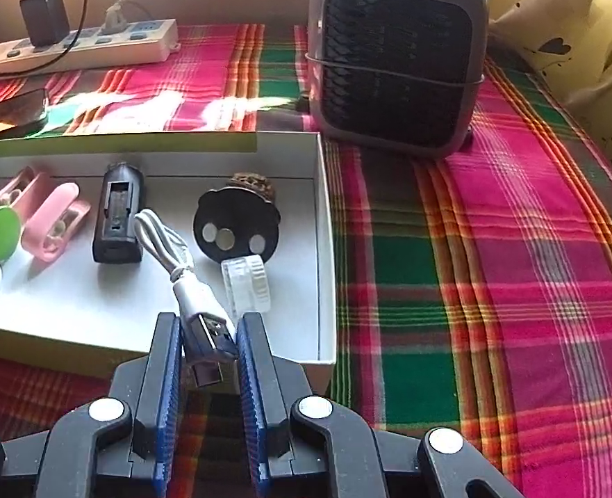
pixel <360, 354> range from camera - 0.20 metres
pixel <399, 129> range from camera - 0.27 metres
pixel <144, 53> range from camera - 0.38 metres
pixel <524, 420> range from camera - 0.17 metres
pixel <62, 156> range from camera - 0.25 metres
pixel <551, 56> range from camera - 0.45 metres
